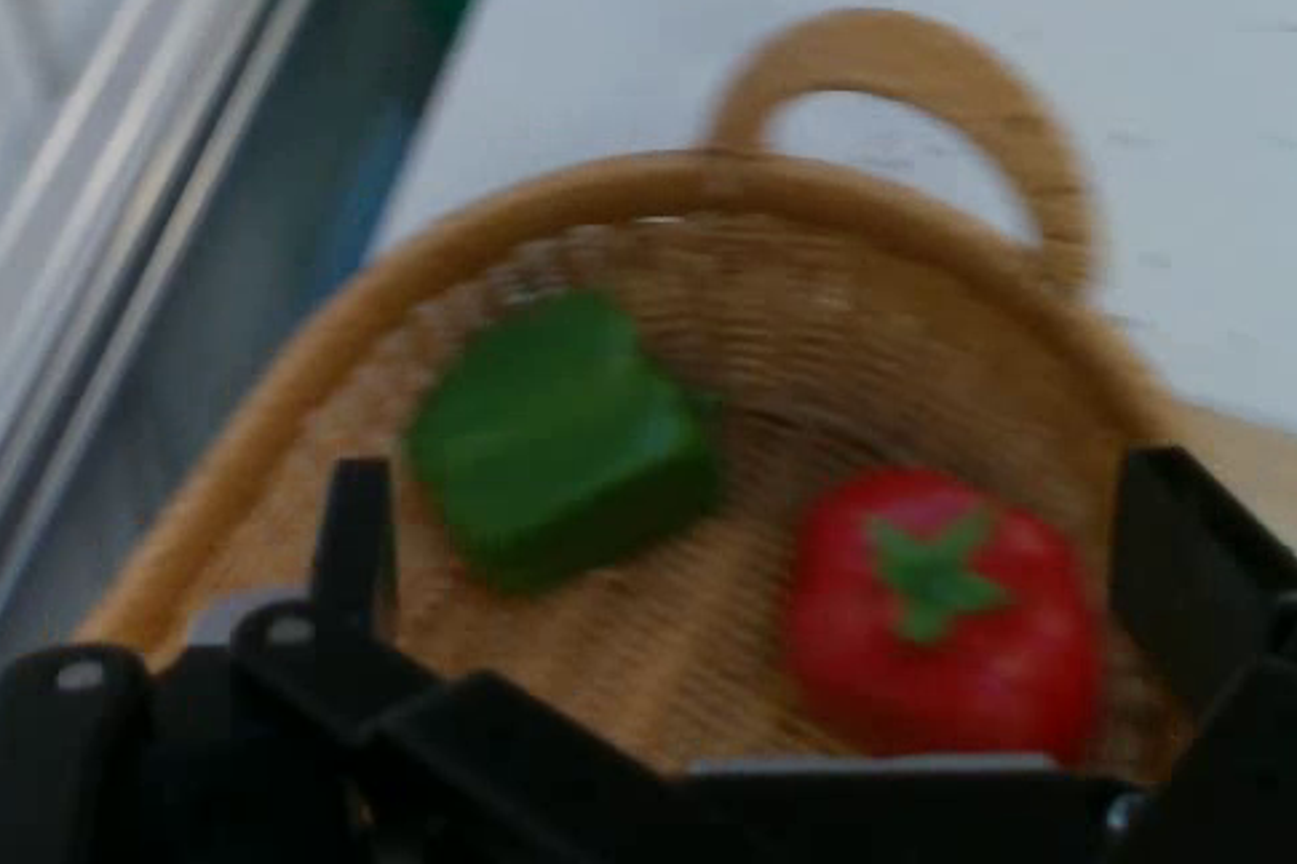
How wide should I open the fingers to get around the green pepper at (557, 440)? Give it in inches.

~2.8in

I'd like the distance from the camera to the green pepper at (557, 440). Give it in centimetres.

~41.8cm

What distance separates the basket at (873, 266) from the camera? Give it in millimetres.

~434mm

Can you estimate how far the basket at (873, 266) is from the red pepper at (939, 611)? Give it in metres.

~0.095m

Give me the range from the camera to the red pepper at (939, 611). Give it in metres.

~0.381m

